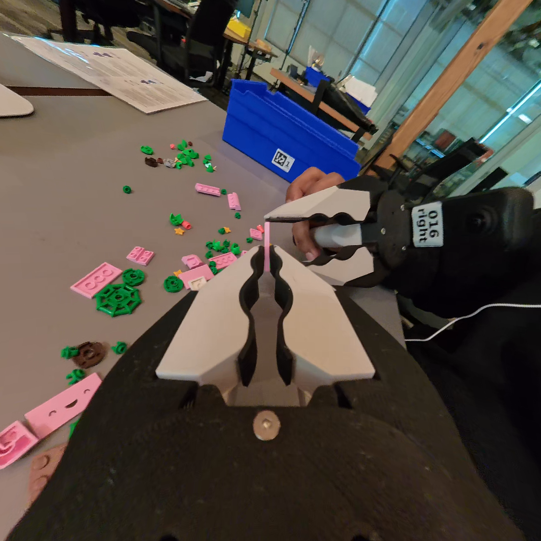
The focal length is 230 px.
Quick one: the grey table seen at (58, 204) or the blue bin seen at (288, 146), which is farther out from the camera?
The blue bin.
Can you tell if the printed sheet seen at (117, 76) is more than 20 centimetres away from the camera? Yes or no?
Yes.
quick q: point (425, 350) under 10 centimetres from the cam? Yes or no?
No.
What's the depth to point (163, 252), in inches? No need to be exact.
9 inches.
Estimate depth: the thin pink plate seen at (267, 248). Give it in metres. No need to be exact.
0.14 metres.
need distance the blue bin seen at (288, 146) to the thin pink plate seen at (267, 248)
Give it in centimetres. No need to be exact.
38 centimetres.
